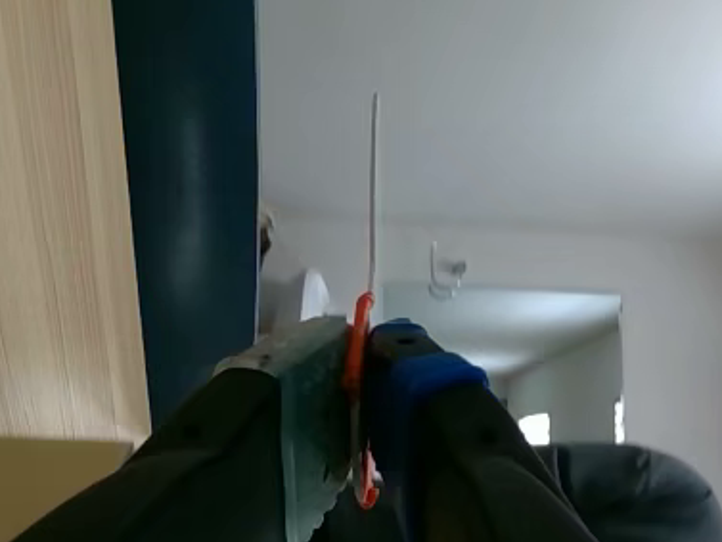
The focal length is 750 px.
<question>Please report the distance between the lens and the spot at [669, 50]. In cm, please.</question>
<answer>Approximately 174.1 cm.</answer>
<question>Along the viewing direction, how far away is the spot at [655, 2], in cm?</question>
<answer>Estimated at 158.3 cm.</answer>
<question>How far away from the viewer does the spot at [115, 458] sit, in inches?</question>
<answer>That's 8.7 in.</answer>
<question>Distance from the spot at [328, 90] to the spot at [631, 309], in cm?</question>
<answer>Best guess: 150.0 cm.</answer>
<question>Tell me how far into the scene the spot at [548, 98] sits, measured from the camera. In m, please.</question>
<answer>Around 2.004 m.</answer>
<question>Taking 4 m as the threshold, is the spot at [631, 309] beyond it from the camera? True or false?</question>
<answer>False</answer>
